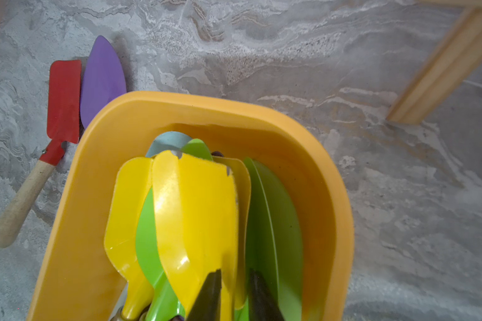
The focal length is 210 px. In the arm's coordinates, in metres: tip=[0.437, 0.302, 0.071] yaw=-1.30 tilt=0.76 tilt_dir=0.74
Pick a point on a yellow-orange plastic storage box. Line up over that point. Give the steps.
Yellow-orange plastic storage box: at (80, 285)
Going straight down, the gripper lands at: (237, 282)
Error right in the picture ≈ -0.129 m
Error up in the picture ≈ -0.020 m
Picture right, in the arm's axes = (cos(yaw), sin(yaw)) = (cos(-1.30), sin(-1.30)) = (0.267, -0.964)
Picture up, in the arm's axes = (-sin(yaw), cos(yaw)) = (0.964, 0.267)
Move = error right · picture right + error up · picture up = -0.129 · (0.267, -0.964) + (-0.020) · (0.964, 0.267) = (-0.054, 0.119) m
Target = tip + move = (0.437, 0.302) + (-0.054, 0.119) = (0.383, 0.421) m
Distance to move = √((-0.054)² + 0.119²) = 0.131 m
Lined up to begin with (within 0.02 m)? 0.131 ≥ 0.02, so no
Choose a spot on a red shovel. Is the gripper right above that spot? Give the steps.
Red shovel: at (65, 70)
Going straight down, the gripper lands at: (237, 282)
Error right in the picture ≈ -0.236 m
Error up in the picture ≈ 0.181 m
Picture right, in the arm's axes = (cos(yaw), sin(yaw)) = (cos(-1.30), sin(-1.30)) = (0.267, -0.964)
Picture up, in the arm's axes = (-sin(yaw), cos(yaw)) = (0.964, 0.267)
Move = error right · picture right + error up · picture up = -0.236 · (0.267, -0.964) + 0.181 · (0.964, 0.267) = (0.111, 0.276) m
Target = tip + move = (0.437, 0.302) + (0.111, 0.276) = (0.548, 0.578) m
Distance to move = √(0.111² + 0.276²) = 0.297 m
Lined up (within 0.02 m)? 0.297 ≥ 0.02, so no
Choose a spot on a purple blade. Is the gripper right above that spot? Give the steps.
Purple blade: at (103, 82)
Going straight down, the gripper lands at: (237, 282)
Error right in the picture ≈ -0.171 m
Error up in the picture ≈ 0.153 m
Picture right, in the arm's axes = (cos(yaw), sin(yaw)) = (cos(-1.30), sin(-1.30)) = (0.267, -0.964)
Picture up, in the arm's axes = (-sin(yaw), cos(yaw)) = (0.964, 0.267)
Move = error right · picture right + error up · picture up = -0.171 · (0.267, -0.964) + 0.153 · (0.964, 0.267) = (0.102, 0.206) m
Target = tip + move = (0.437, 0.302) + (0.102, 0.206) = (0.539, 0.508) m
Distance to move = √(0.102² + 0.206²) = 0.230 m
Lined up (within 0.02 m)? 0.230 ≥ 0.02, so no
